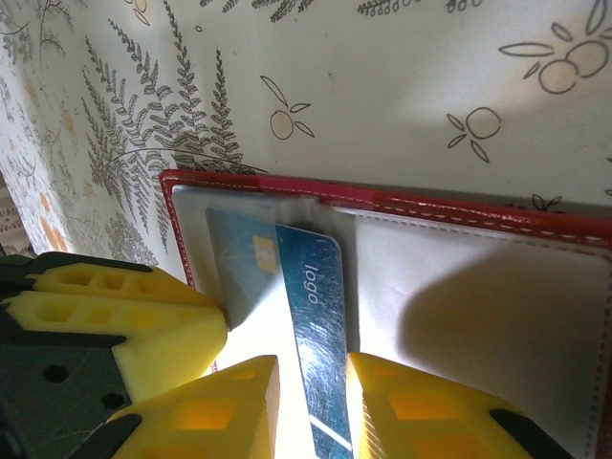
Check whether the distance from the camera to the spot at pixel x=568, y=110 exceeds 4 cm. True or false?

True

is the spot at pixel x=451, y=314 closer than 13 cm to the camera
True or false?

True

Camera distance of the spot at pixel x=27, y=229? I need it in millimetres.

476 mm

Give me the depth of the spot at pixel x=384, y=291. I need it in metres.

0.091 m

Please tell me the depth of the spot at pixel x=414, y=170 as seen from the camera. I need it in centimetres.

7.9 cm

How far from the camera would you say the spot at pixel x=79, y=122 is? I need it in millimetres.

206 mm

